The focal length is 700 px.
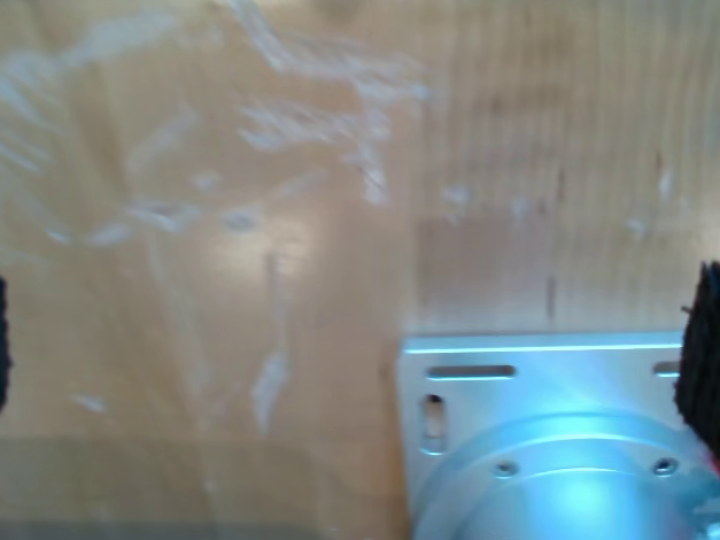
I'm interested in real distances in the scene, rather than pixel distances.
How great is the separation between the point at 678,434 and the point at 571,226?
9.1cm

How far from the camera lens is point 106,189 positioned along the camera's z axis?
0.718 feet

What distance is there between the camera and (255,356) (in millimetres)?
250

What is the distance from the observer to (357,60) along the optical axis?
0.194 meters

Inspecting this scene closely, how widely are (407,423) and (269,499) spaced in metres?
0.073

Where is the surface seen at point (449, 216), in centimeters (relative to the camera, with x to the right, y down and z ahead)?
(2.8, -1.7, 21.8)

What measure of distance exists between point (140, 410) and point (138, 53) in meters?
0.134

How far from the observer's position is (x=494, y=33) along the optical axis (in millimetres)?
188

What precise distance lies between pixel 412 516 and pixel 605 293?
0.118 metres

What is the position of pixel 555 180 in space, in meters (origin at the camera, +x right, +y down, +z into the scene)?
(0.058, -0.027, 0.209)

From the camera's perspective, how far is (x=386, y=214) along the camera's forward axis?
0.716 feet

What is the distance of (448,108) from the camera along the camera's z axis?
20.0 centimetres

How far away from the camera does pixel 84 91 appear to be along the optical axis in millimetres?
203

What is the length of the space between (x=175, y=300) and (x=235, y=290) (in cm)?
2.2

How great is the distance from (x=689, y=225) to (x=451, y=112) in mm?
82

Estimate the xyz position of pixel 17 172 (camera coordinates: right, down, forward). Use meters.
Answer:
(-0.105, -0.030, 0.217)

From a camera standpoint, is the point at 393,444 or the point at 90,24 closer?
the point at 90,24

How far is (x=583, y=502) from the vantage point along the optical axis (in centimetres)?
23.7

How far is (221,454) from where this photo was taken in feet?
0.903
